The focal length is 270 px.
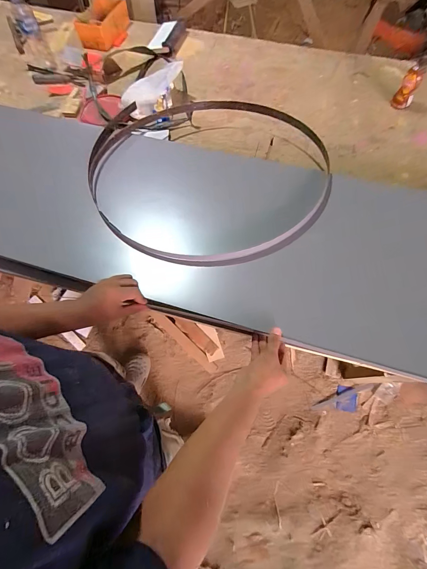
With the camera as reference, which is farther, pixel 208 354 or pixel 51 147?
pixel 208 354

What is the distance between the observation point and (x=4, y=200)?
1.01 metres

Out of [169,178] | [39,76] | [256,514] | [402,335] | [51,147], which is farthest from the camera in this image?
[256,514]

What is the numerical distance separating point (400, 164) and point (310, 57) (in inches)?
26.95

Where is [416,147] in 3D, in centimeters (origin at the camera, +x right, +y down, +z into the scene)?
(66.9, -45.0, 88.4)

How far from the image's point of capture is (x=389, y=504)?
1.19 m

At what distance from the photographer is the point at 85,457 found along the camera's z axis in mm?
287

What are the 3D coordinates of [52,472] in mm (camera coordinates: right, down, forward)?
(-134, 156, 230)

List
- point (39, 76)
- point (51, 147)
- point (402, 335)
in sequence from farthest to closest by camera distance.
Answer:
point (39, 76) > point (51, 147) > point (402, 335)

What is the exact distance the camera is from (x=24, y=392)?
0.26m

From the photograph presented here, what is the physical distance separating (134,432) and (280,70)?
4.462ft

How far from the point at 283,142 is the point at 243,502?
1.49 meters

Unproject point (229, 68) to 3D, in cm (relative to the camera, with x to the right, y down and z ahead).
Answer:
(6.3, -88.7, 110.9)

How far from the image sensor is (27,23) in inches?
40.65

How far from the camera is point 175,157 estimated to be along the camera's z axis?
802 millimetres

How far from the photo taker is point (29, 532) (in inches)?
7.15

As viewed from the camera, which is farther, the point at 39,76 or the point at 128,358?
the point at 128,358

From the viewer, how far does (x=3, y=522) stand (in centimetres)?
17.3

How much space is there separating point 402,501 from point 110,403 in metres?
1.50

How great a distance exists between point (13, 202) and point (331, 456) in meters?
1.71

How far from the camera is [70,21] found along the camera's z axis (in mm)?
1295

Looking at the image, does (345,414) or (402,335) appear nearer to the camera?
(402,335)

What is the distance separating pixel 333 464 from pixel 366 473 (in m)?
0.14
